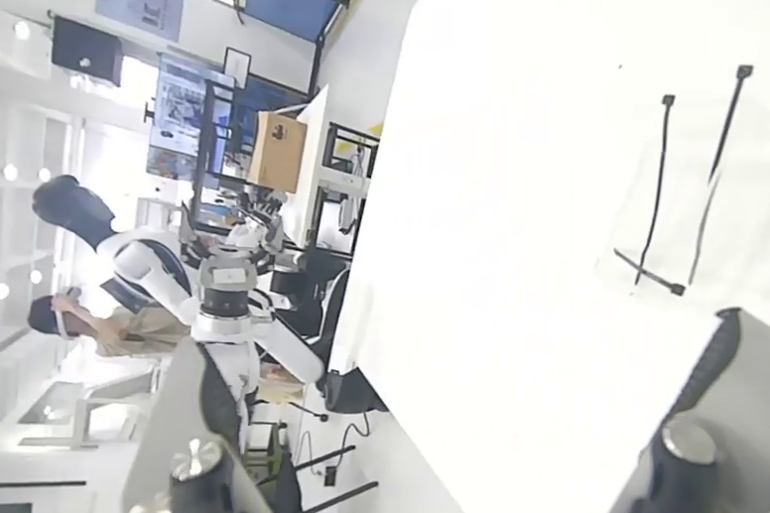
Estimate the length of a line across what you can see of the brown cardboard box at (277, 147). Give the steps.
True size ≈ 30.1 cm
Opposite edges: (271, 189), (283, 115)
Size in pixels = √((283 - 271)² + (189 - 115)²) = 75 px
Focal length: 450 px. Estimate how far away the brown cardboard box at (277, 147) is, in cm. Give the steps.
Depth = focal length × true size / size in pixels = 450 × 30.1 / 75 = 180.6 cm
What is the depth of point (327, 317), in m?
2.23
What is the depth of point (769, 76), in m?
0.22
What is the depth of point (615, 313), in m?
0.28
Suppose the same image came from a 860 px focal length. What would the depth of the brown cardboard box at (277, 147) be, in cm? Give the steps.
Depth = focal length × true size / size in pixels = 860 × 30.1 / 75 = 345.1 cm
